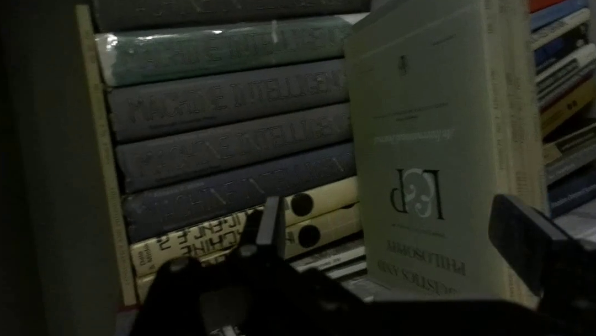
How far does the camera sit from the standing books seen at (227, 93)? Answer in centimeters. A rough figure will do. Close to 33 centimeters.
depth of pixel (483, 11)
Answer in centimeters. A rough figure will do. It's 22 centimeters away.
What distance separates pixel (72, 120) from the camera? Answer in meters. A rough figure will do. 0.43 meters from the camera.
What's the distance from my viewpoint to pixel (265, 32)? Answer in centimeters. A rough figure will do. It's 34 centimeters away.
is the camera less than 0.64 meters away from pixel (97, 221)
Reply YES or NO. YES.
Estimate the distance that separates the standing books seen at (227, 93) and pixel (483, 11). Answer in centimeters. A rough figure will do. The distance is about 21 centimeters.
